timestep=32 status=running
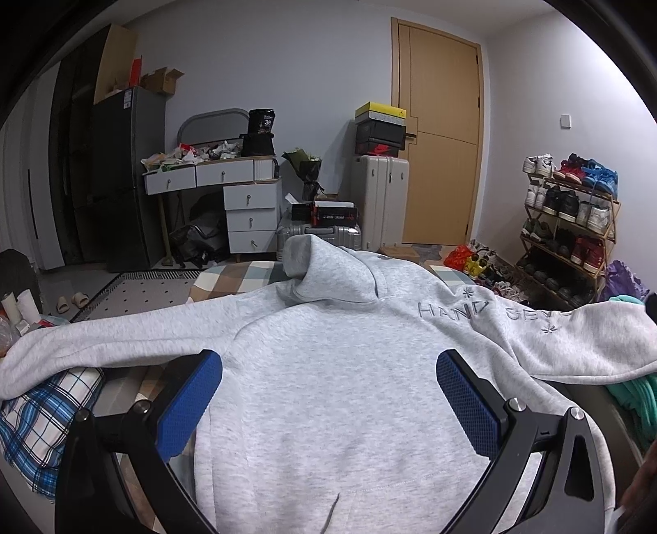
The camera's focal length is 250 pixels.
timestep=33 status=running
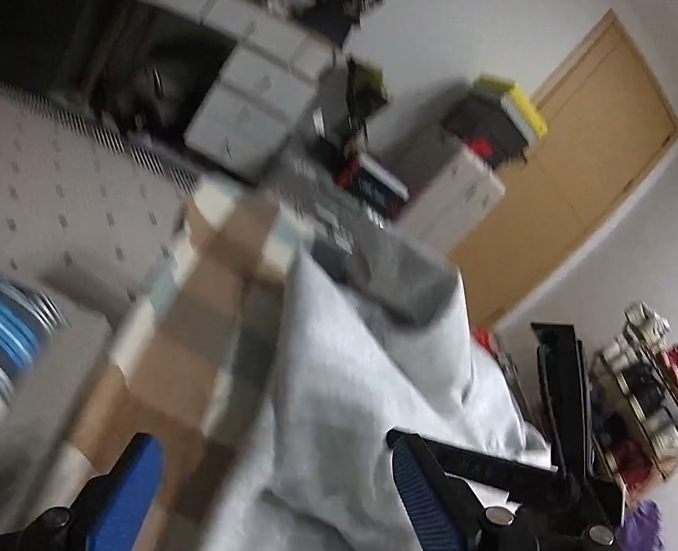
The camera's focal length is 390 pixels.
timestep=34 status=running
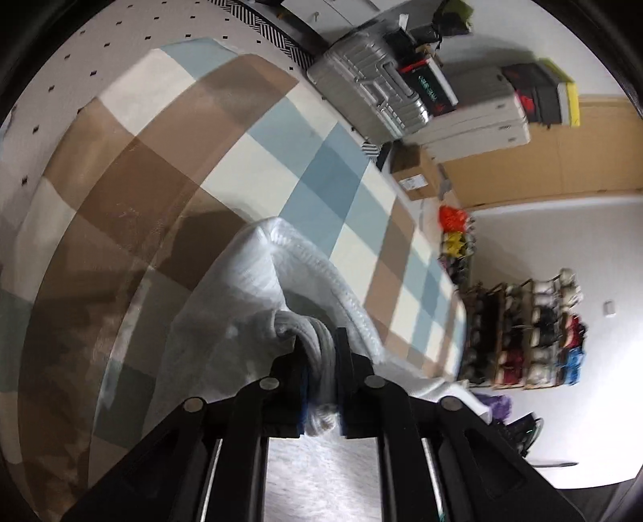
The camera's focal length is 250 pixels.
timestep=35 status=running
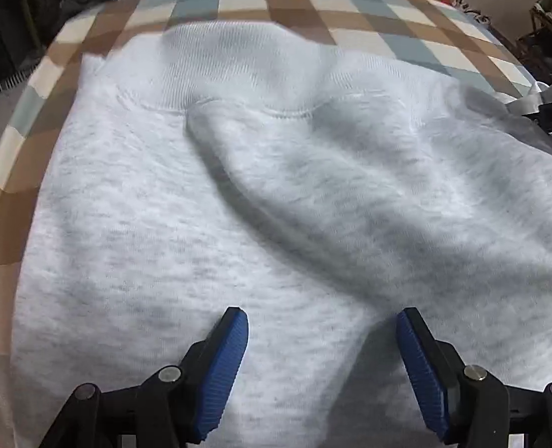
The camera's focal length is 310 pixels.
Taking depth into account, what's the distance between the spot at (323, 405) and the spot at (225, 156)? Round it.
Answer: 5 inches
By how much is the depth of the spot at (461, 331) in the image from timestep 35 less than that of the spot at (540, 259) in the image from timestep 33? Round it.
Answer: 76 inches
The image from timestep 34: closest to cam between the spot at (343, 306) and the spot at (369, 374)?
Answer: the spot at (369, 374)
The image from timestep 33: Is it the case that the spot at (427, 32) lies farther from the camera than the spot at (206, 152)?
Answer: yes
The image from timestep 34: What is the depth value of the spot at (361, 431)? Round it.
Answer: 3 inches
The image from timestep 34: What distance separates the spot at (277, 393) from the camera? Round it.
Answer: 3 inches
